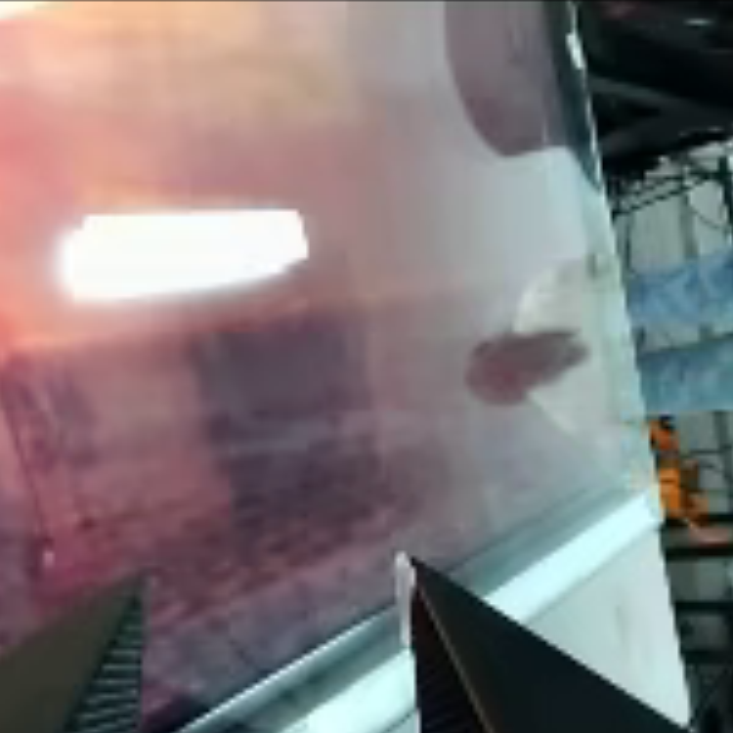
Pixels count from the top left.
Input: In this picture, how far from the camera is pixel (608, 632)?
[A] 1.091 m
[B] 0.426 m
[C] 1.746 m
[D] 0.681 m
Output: [A] 1.091 m
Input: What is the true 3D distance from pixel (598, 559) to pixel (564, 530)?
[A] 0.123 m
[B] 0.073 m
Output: [B] 0.073 m
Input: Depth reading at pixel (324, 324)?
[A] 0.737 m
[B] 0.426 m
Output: [A] 0.737 m
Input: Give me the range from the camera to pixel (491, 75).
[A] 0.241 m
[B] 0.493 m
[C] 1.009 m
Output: [C] 1.009 m
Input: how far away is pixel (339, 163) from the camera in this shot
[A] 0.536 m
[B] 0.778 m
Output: [B] 0.778 m
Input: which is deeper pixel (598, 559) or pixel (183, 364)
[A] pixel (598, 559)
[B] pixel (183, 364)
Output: [A] pixel (598, 559)
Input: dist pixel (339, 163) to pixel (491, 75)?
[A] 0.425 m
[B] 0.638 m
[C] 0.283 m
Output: [C] 0.283 m
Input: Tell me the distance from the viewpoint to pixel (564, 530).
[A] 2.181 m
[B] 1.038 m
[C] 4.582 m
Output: [B] 1.038 m
